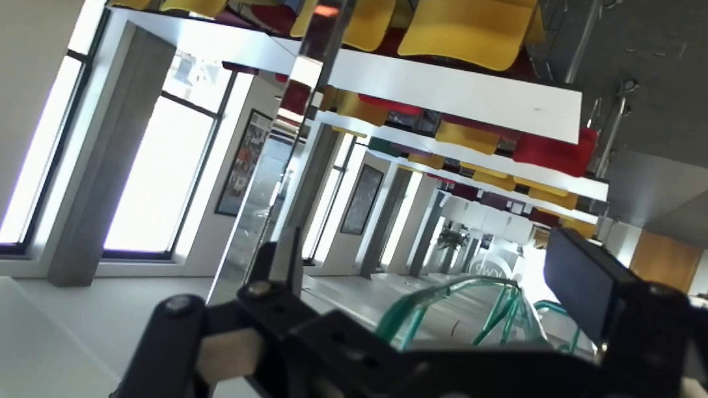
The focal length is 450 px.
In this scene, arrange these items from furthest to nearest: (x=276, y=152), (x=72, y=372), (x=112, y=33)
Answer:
(x=112, y=33), (x=72, y=372), (x=276, y=152)

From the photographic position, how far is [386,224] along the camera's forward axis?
7.735 metres

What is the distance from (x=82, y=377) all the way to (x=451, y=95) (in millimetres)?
2027

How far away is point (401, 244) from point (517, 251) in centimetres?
194.0

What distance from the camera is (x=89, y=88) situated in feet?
11.318

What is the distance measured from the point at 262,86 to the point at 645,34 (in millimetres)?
3540

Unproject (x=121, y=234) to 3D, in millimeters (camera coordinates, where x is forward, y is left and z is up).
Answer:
(4273, 2282, -347)

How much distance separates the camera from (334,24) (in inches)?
13.84

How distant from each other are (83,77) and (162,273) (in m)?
2.065

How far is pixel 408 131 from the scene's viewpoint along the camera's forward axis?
3.906m

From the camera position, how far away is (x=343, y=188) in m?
7.084

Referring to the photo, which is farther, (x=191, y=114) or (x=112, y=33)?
(x=191, y=114)

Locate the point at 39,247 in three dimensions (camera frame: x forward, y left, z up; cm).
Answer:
(345.2, 251.3, -38.7)

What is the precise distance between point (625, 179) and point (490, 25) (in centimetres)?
486.6

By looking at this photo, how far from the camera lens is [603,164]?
353.8 cm

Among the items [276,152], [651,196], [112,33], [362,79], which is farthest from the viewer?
[651,196]

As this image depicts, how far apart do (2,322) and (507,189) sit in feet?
14.768

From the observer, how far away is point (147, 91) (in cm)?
360.7

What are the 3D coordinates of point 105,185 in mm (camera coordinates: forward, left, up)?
(3563, 2046, 116)

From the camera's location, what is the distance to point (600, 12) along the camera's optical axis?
2.406 m

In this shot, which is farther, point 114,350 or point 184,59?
point 184,59

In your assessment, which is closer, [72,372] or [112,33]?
[72,372]

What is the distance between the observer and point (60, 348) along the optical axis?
1855 mm
